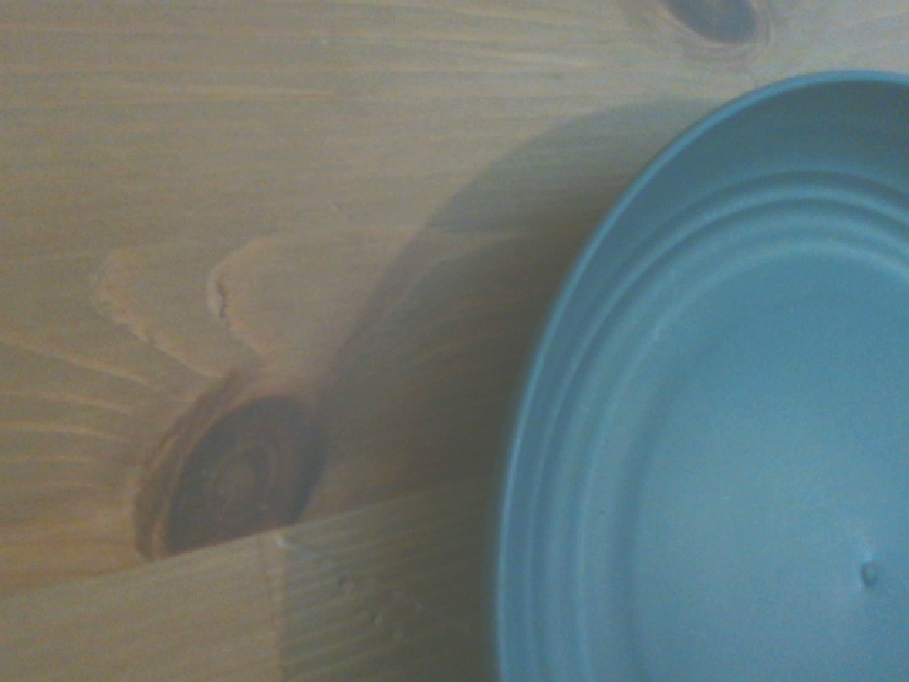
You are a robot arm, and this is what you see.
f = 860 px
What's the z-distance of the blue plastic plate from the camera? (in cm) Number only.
16.3
